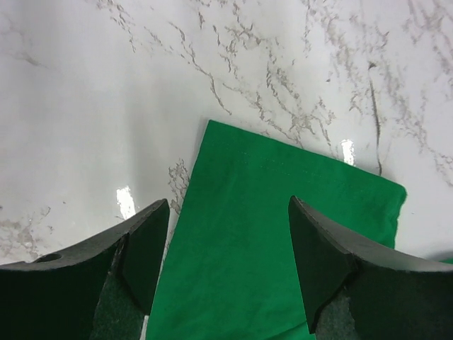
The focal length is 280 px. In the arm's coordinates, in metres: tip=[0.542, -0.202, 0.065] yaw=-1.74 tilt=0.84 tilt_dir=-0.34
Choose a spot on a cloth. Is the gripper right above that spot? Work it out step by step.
Cloth: pixel (228, 283)
Spot straight below the gripper: (216, 195)
Gap right in the image ~ 0.009 m
Gap up in the image ~ -0.065 m
Image right, in the arm's axes = (cos(yaw), sin(yaw)) = (cos(-1.74), sin(-1.74)) = (-0.168, -0.986)
Image up, in the arm's axes = (-sin(yaw), cos(yaw)) = (0.986, -0.168)
Move = gap right * image right + gap up * image up = 0.009 * (-0.168, -0.986) + (-0.065) * (0.986, -0.168) = (-0.066, 0.002) m
New position = tip + move = (0.542, -0.202) + (-0.066, 0.002) = (0.476, -0.200) m
Distance to move = sqrt((-0.066)**2 + 0.002**2) = 0.066 m
Lined up (within 0.02 m)? 0.066 >= 0.02, so no
